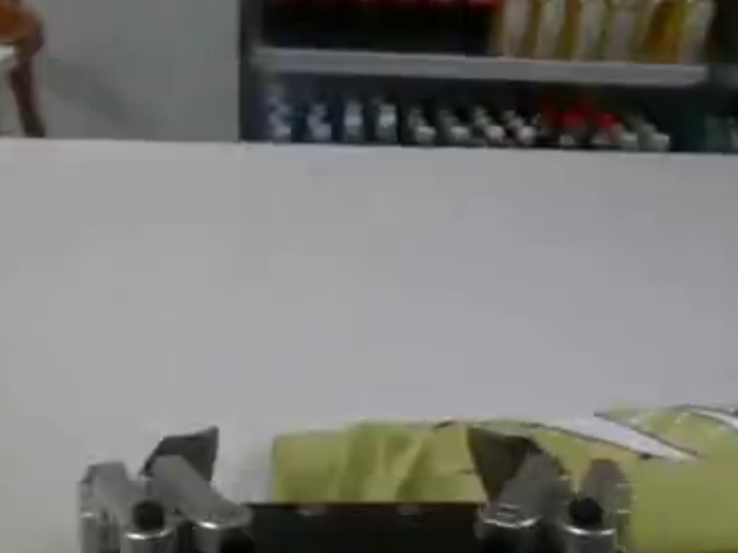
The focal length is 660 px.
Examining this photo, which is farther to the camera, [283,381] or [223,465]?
[283,381]

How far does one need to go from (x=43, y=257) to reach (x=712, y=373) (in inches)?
15.13

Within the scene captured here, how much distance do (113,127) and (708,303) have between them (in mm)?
1769

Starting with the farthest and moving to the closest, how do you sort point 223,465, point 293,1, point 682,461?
1. point 293,1
2. point 682,461
3. point 223,465

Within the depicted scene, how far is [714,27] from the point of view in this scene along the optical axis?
1366mm

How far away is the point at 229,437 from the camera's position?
0.909 feet

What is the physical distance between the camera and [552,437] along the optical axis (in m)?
0.292

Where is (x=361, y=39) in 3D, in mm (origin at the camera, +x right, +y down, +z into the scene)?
(-17, -461, 1291)

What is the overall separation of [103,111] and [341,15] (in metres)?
0.888

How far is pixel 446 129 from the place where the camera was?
1.418 m

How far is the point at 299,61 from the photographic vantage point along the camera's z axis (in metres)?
1.249

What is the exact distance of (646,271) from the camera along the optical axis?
1.466ft

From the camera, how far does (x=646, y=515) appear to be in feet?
0.866

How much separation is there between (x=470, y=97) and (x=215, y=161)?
1.134 meters

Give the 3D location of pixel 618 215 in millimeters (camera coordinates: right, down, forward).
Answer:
(188, -46, 522)

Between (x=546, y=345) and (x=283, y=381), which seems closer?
(x=283, y=381)

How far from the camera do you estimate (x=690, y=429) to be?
31.0 cm

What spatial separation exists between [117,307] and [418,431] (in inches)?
7.07

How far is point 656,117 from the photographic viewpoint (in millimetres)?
1557

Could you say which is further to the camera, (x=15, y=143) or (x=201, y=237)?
(x=15, y=143)

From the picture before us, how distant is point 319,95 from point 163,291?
1.204 meters

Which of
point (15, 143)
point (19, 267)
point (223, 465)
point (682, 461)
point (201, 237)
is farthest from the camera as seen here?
point (15, 143)

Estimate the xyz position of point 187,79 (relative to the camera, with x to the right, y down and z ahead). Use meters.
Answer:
(-0.506, -0.547, 1.795)
